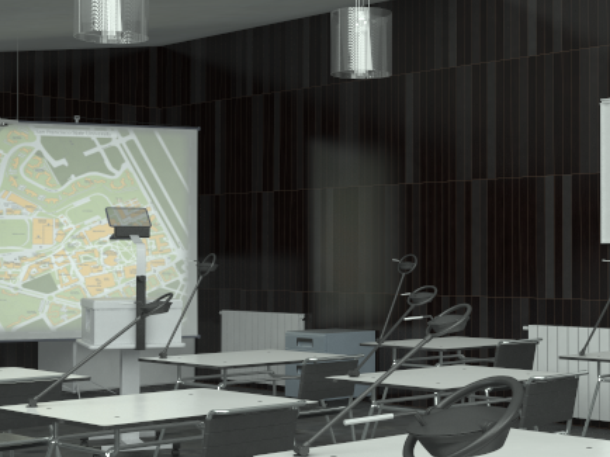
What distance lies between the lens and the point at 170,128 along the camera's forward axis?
1073 centimetres

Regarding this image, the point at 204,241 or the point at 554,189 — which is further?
the point at 204,241

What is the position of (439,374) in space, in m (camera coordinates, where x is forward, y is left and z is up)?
(5.51, -0.60, -0.65)

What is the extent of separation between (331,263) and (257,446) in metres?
6.37

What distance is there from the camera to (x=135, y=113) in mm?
12163

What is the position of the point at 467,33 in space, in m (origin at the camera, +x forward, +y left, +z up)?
(9.40, -1.23, 1.48)

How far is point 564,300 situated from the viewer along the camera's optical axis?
28.3ft

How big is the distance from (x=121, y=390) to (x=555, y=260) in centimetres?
317

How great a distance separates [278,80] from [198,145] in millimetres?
1256

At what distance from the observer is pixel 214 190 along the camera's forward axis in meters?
11.7

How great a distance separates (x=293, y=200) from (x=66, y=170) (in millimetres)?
1906

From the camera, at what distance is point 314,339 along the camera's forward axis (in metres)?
9.75

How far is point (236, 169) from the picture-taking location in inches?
450

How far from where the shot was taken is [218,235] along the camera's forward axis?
38.1 ft

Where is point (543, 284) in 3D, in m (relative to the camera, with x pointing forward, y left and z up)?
(8.78, -1.70, -0.40)

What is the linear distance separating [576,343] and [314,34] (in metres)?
3.78

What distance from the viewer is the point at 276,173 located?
11.0 m

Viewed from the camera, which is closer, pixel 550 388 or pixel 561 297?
pixel 550 388

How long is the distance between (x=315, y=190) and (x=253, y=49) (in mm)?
1560

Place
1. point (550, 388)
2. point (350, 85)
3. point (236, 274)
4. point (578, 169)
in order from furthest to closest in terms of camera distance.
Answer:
point (236, 274), point (350, 85), point (578, 169), point (550, 388)

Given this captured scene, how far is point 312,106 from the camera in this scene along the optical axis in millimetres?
10683

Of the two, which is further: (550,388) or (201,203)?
(201,203)

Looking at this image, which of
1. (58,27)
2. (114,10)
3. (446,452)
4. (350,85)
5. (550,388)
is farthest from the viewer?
(350,85)
